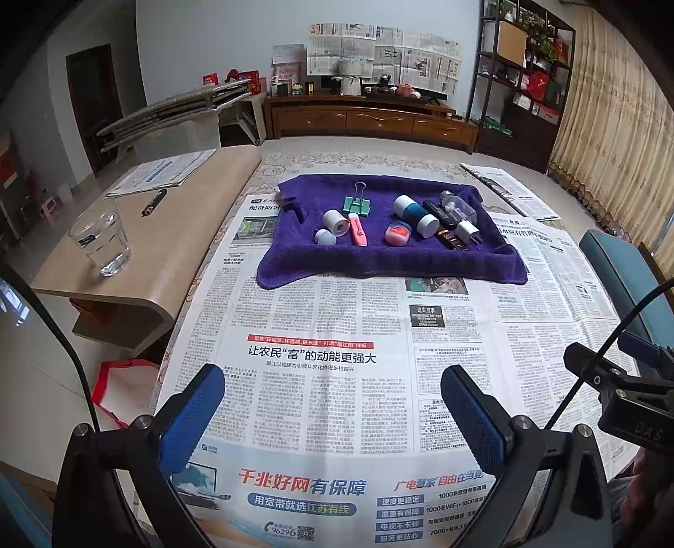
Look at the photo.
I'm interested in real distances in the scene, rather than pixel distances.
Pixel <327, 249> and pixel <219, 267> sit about 16 cm from each other.
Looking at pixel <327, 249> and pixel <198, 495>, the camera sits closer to pixel <198, 495>.
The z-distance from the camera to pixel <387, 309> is 30 cm.
